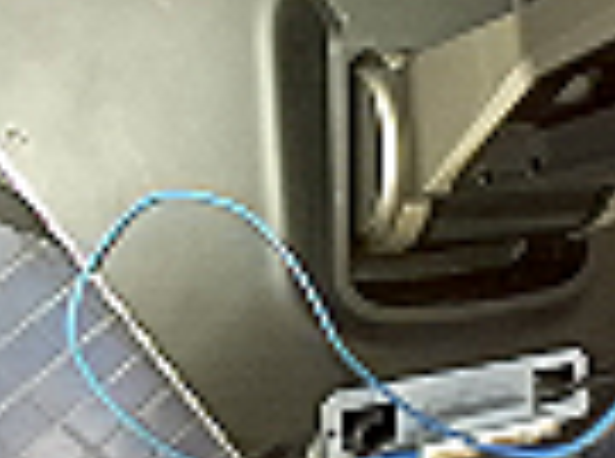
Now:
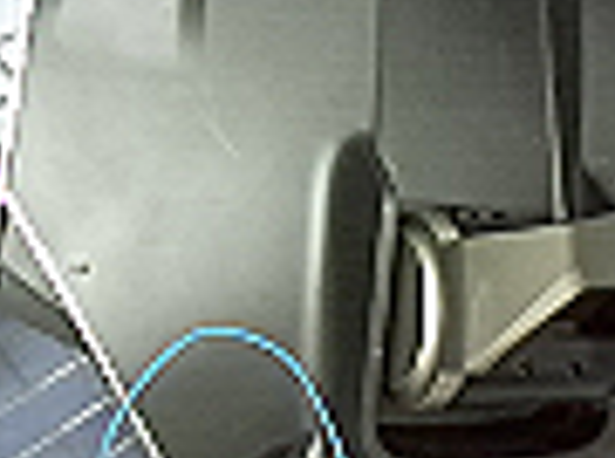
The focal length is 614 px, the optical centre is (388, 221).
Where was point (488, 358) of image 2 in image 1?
[448, 173]
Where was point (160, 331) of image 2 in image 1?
[114, 196]
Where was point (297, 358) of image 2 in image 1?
[257, 214]
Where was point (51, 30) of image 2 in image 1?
out of view
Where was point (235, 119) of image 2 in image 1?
out of view
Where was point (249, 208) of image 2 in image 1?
[190, 63]
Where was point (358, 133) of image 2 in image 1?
out of view
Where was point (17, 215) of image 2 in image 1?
out of view
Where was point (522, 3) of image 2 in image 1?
out of view
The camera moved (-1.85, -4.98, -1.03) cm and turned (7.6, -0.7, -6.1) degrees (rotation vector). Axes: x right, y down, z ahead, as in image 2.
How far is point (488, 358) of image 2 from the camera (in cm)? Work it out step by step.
Same point in image 1: (448, 173)
Lens distortion: small
Without the rotation = (448, 173) rotated by (-7.6, 0.7, 6.1) degrees = (456, 261)
Parallax in y = 261 − 358 = -97 px
Pixels from centre = 261 − 221 = 40 px
Depth = (focal length × move down − pixels from centre × move ahead) ÷ parallax = (614 × (-4.98) − 40 × (-1.03)) ÷ (-97) = (-3057.72 − (-41.2)) ÷ (-97) = -3016.52 ÷ (-97) = 31.1 cm
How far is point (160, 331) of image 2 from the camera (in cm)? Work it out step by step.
Same point in image 1: (114, 196)
Lens distortion: small
Without the rotation = (114, 196) rotated by (-7.6, 0.7, 6.1) degrees = (123, 249)
Parallax in y = 249 − 331 = -82 px
Pixels from centre = 249 − 221 = 28 px
Depth = (focal length × move down − pixels from centre × move ahead) ÷ parallax = (614 × (-4.98) − 28 × (-1.03)) ÷ (-82) = (-3057.72 − (-28.84)) ÷ (-82) = -3028.88 ÷ (-82) = 36.9 cm
